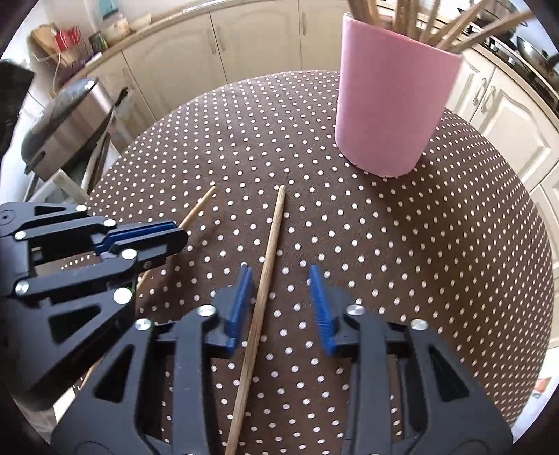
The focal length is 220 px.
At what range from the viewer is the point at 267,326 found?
13.2 cm

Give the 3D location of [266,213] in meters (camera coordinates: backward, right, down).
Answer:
(-0.169, -0.011, -0.005)

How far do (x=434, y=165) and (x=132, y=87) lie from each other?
1.196 m

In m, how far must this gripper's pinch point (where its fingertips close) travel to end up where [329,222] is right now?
0.060

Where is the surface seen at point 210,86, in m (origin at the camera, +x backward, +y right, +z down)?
(-0.929, -0.360, -0.688)

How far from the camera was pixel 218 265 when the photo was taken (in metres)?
0.153

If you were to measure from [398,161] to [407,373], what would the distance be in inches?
6.01

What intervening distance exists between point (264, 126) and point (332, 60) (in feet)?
3.917

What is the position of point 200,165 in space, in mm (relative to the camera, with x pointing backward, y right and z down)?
(-198, -78, -53)

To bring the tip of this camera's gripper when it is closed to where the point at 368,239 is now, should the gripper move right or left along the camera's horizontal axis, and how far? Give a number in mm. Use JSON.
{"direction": "right", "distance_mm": 66}

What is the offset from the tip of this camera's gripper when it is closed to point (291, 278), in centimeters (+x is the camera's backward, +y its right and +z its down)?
(-1.6, 0.7, 0.4)

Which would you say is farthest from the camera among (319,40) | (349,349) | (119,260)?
(319,40)

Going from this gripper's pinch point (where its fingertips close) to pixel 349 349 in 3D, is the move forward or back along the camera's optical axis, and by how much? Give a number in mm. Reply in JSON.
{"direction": "back", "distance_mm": 62}

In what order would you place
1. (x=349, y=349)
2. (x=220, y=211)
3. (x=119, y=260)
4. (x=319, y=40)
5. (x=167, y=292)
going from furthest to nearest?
(x=319, y=40), (x=220, y=211), (x=167, y=292), (x=119, y=260), (x=349, y=349)

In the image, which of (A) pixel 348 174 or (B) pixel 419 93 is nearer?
(B) pixel 419 93

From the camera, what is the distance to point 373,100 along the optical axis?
119mm

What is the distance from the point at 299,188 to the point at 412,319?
138mm

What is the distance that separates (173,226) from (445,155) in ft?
0.905

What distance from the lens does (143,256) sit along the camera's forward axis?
105mm

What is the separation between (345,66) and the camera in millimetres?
119

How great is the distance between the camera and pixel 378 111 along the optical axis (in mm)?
123

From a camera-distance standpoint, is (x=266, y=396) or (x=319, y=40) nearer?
(x=266, y=396)

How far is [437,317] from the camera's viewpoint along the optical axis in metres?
0.118

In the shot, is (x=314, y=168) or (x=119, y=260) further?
(x=314, y=168)

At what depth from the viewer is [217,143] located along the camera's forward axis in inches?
8.29

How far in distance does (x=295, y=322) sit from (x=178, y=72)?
1.135 meters

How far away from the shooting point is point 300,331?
0.129 m
